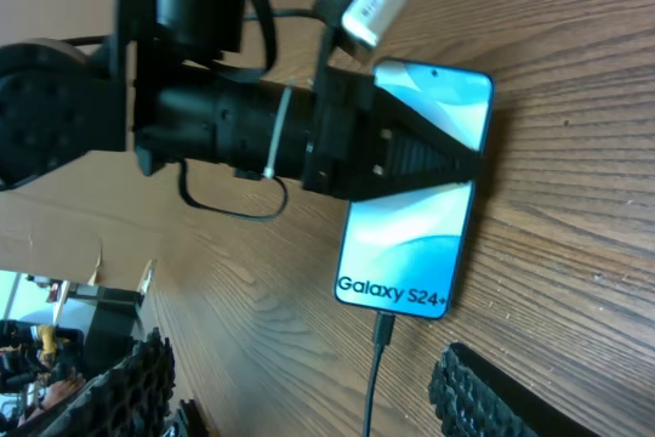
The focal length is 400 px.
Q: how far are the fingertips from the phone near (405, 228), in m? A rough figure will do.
0.17
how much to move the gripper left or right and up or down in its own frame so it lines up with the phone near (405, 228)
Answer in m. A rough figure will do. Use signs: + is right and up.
0.06, -0.04
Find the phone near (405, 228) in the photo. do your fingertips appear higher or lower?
lower
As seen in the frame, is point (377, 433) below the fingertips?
yes
